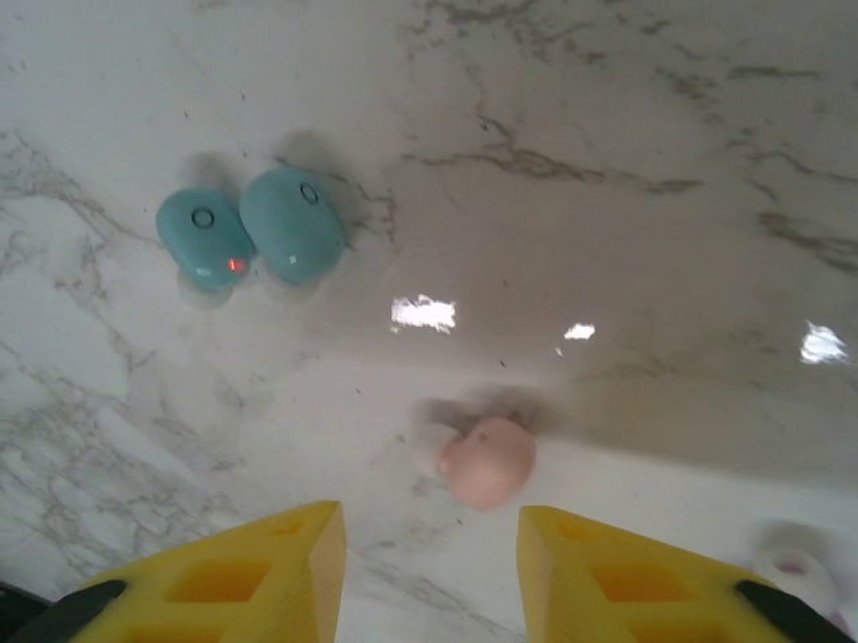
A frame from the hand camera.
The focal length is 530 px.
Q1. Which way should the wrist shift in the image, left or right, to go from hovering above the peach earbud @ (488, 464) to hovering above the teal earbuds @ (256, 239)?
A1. left

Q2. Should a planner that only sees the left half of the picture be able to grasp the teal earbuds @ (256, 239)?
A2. yes

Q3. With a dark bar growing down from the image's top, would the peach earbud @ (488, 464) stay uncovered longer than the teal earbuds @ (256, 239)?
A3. yes

